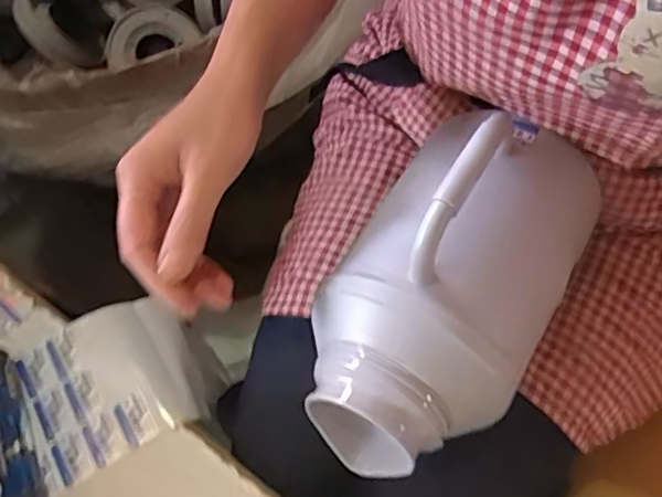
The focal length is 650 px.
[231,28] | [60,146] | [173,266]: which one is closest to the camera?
[173,266]

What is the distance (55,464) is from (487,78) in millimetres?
379

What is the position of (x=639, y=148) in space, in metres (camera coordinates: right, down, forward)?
(0.181, -0.058, 0.378)

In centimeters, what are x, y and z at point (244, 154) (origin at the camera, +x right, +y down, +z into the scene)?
(-5.1, -5.5, 37.9)

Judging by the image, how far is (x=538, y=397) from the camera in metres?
0.433

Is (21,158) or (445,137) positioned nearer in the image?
(445,137)

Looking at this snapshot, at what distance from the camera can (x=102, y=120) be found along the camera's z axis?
28.27 inches

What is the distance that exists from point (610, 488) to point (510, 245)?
325 mm

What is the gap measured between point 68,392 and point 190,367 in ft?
0.281

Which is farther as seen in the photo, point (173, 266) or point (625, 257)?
point (625, 257)

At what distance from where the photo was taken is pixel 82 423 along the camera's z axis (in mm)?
450

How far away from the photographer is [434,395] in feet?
1.184

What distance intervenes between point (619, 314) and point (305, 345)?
0.750 feet

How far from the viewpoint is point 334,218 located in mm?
508

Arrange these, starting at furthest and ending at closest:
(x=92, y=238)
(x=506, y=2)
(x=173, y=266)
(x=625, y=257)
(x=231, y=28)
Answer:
(x=92, y=238)
(x=625, y=257)
(x=231, y=28)
(x=173, y=266)
(x=506, y=2)

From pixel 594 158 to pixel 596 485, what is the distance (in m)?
0.324

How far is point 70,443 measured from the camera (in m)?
0.446

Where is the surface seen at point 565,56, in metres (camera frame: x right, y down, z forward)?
(0.114, -0.093, 0.313)

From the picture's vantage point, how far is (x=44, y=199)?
1293mm

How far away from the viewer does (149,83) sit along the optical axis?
2.277ft

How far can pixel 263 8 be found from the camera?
1.363 feet

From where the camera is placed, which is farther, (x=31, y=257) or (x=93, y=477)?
(x=31, y=257)

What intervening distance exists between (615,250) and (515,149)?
13.8 cm
